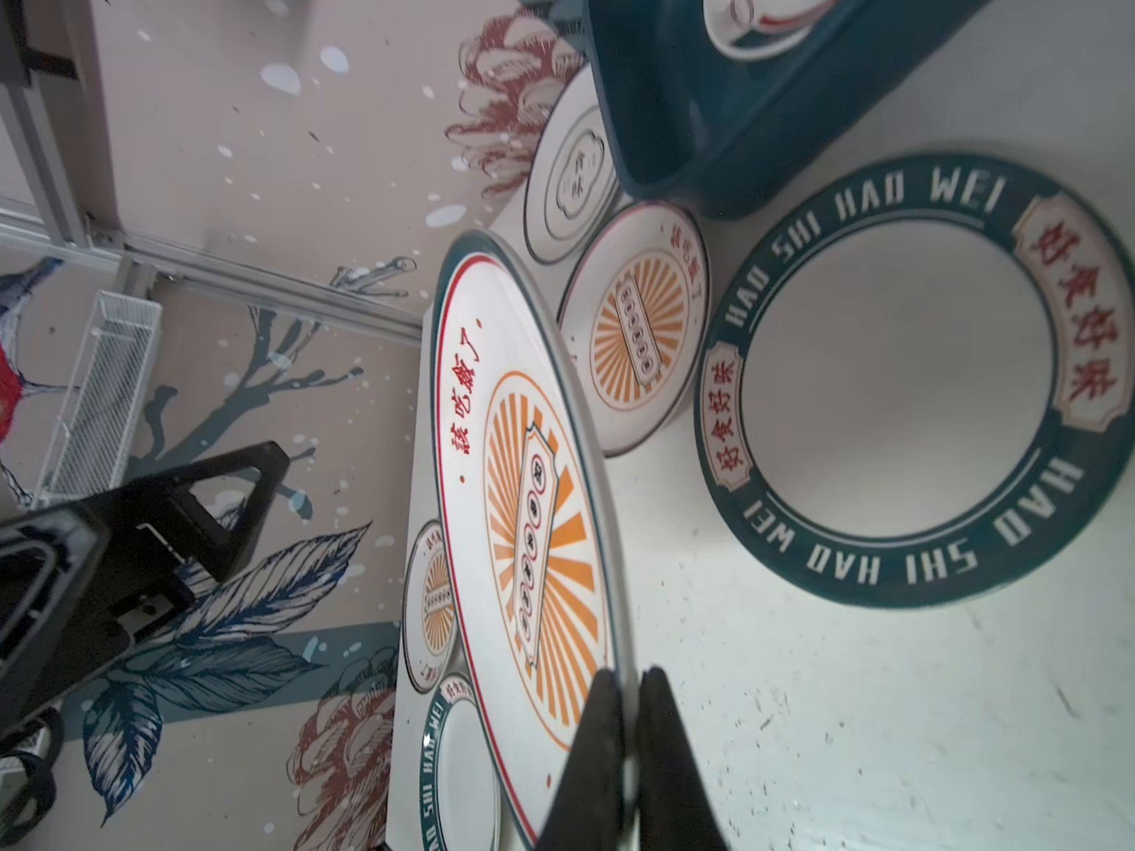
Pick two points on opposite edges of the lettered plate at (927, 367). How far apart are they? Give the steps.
Actual size ≈ 17.1 cm
Opposite edges: (895, 159), (950, 600)
Apparent size = √((950 - 895)² + (600 - 159)²) = 444 px
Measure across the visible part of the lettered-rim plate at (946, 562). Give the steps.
Actual size ≈ 17.0 cm
Opposite edges: (923, 154), (923, 605)
Apparent size = 605 - 154 = 451 px
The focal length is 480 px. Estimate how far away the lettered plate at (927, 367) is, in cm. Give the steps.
Depth = focal length · actual size / apparent size = 480 · 17.1 / 444 = 18.5 cm
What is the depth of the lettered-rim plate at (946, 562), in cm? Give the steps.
Depth = focal length · actual size / apparent size = 480 · 17.0 / 451 = 18.1 cm
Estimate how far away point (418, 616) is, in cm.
60.4
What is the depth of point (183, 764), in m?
0.564
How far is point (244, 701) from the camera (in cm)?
61.1
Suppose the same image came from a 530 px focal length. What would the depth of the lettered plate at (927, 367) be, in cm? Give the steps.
Depth = focal length · actual size / apparent size = 530 · 17.1 / 444 = 20.4 cm
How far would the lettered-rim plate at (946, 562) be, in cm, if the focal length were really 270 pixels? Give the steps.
Depth = focal length · actual size / apparent size = 270 · 17.0 / 451 = 10.2 cm
